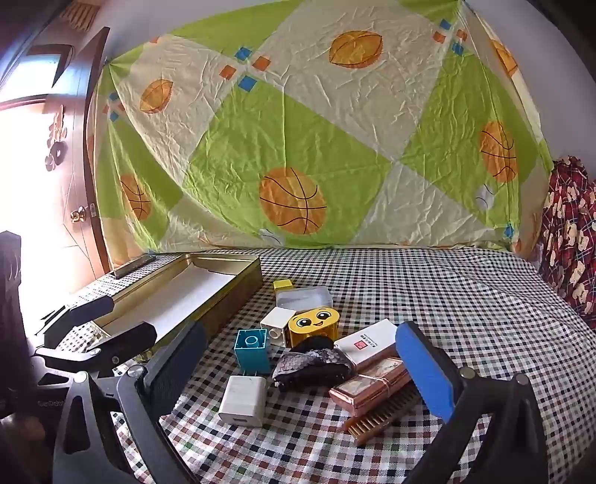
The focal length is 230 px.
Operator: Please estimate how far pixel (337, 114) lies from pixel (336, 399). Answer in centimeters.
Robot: around 50.9 cm
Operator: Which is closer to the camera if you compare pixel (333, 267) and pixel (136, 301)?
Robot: pixel (136, 301)
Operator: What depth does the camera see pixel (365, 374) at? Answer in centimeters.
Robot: around 18.6 cm
